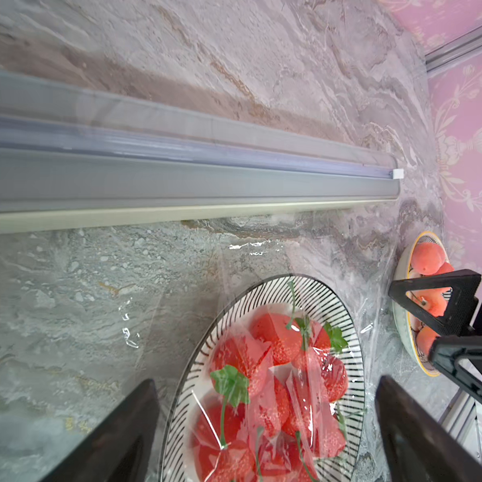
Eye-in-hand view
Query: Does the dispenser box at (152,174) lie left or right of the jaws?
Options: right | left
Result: left
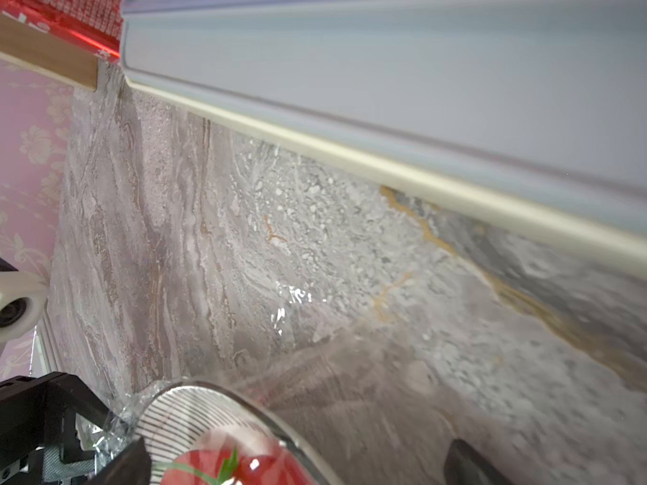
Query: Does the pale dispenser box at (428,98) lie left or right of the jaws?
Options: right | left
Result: right
